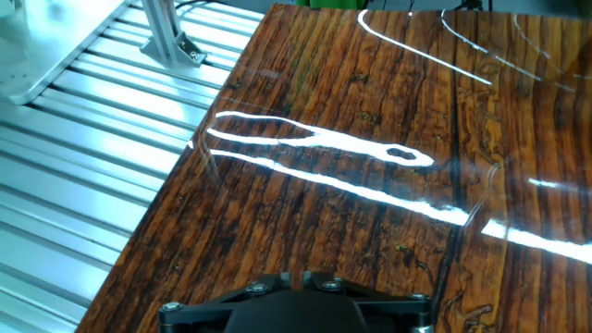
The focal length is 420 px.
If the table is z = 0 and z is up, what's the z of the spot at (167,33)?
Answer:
3.7 centimeters.
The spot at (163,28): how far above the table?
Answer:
4.5 centimeters.
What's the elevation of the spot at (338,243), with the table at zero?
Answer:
0.0 centimeters.
